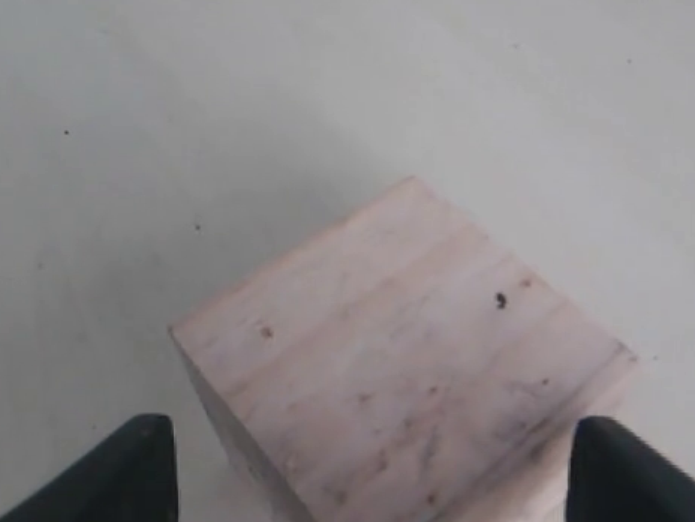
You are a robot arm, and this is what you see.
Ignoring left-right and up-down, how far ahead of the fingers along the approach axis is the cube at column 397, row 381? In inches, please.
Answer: 0.3 in.
